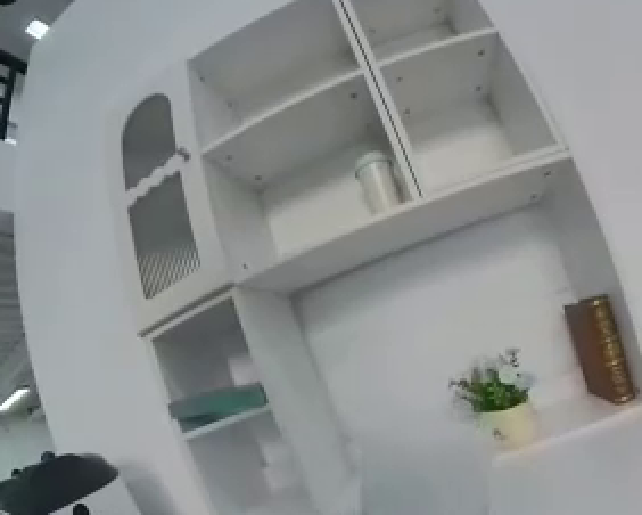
Which is the more distant of the spot at (x=130, y=390) and the small frosted white cylinder @ (x=424, y=502)?

The spot at (x=130, y=390).

Calculate the distance from the spot at (x=165, y=347) to the small frosted white cylinder @ (x=424, y=502).

84.2 cm.

Compute the depth of the spot at (x=165, y=347) in camera coordinates.

80.9 cm.

Give me the depth of the spot at (x=137, y=247).

83.1 cm.

which is nearer, the spot at (x=422, y=76) or the spot at (x=174, y=112)

The spot at (x=422, y=76).

Can you tell if the spot at (x=372, y=149) is closer to the camera than the spot at (x=533, y=219)? True or false?

False.

